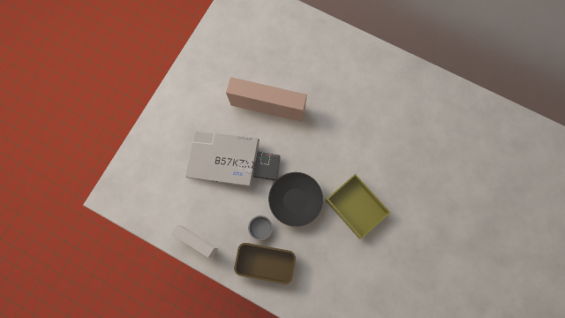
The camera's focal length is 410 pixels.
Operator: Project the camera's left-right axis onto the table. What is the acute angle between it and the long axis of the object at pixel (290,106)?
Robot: Roughly 14°.
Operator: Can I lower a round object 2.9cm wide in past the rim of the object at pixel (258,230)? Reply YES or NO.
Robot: YES.
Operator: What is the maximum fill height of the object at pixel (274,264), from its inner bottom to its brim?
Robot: Roughly 3.6cm.
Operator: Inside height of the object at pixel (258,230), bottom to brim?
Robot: Roughly 1.8cm.
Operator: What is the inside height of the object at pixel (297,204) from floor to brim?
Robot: Roughly 3.0cm.
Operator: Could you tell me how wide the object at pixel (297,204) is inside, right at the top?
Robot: Roughly 10.7cm.
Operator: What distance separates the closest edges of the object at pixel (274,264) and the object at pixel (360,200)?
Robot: Roughly 12.1cm.
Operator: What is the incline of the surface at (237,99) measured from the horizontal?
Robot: Roughly 89°.
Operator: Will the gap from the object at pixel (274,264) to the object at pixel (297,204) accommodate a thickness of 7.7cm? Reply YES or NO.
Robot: NO.
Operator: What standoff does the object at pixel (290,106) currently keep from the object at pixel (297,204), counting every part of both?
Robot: Roughly 11.8cm.
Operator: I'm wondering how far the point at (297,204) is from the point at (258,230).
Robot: Roughly 9.7cm.
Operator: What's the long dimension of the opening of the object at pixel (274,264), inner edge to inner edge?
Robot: Roughly 10.8cm.
